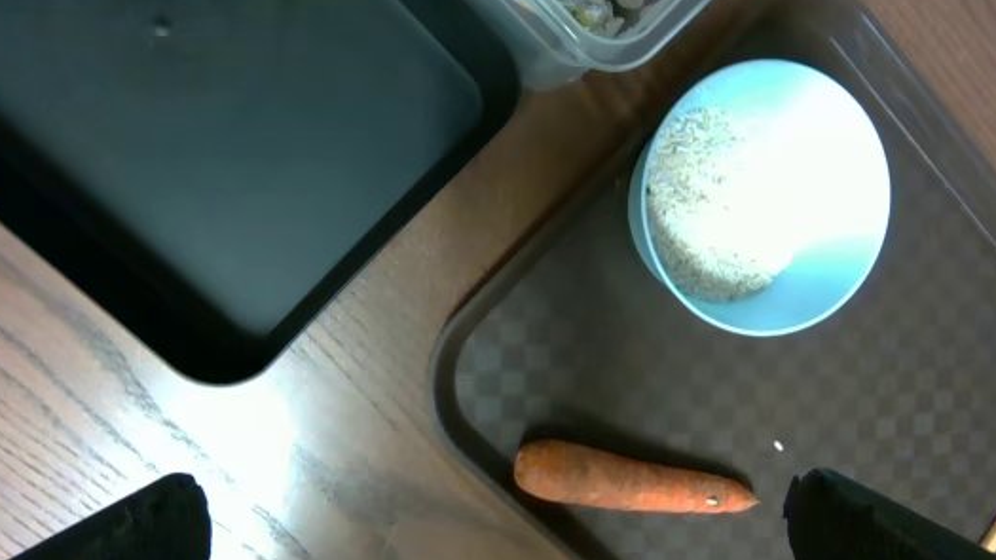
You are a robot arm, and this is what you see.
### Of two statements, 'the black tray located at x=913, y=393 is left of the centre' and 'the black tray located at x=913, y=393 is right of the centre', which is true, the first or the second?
the second

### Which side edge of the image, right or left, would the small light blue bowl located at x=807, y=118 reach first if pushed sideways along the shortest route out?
right

